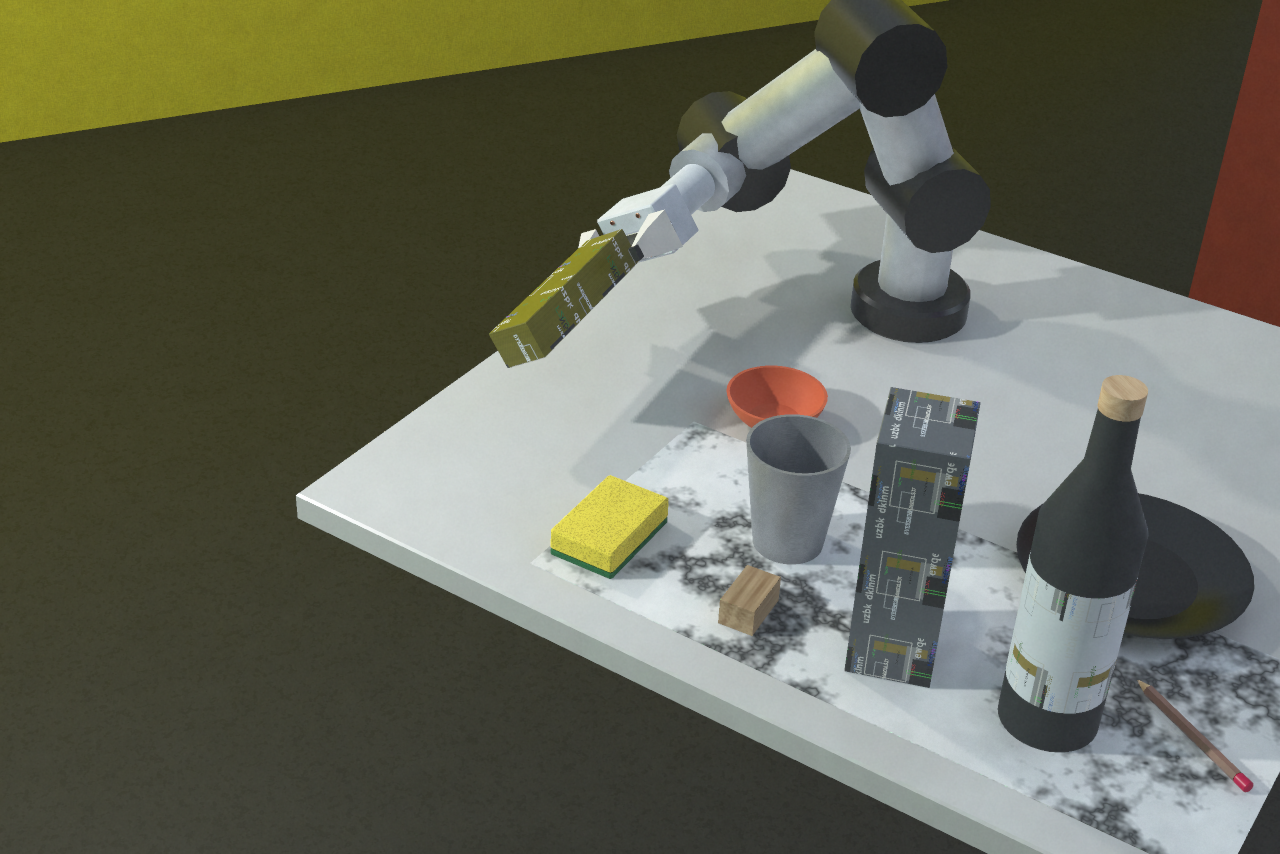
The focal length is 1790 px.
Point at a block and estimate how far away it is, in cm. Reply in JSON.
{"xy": [749, 600], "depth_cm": 141.8}
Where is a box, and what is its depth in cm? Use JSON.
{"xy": [910, 534], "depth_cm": 130.2}
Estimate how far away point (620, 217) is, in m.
1.721
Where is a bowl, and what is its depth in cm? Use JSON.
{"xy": [775, 393], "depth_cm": 168.9}
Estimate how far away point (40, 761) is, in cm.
247.3
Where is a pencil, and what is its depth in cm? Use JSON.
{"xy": [1197, 737], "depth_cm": 133.6}
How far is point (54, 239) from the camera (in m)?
3.646
